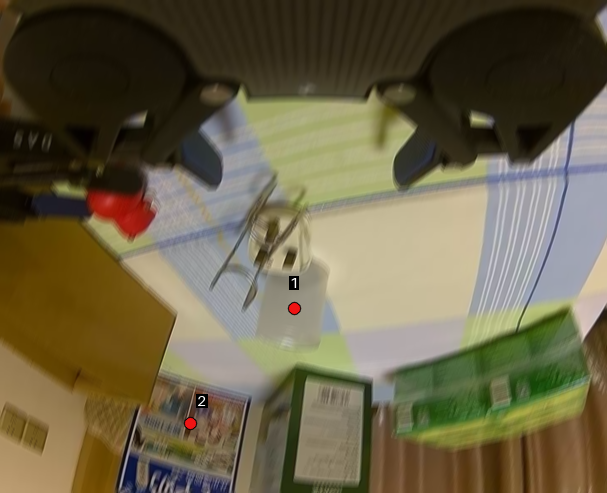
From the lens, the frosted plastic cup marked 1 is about 24 centimetres away.
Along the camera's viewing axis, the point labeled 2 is 52 centimetres out.
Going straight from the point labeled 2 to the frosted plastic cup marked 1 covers 47 centimetres.
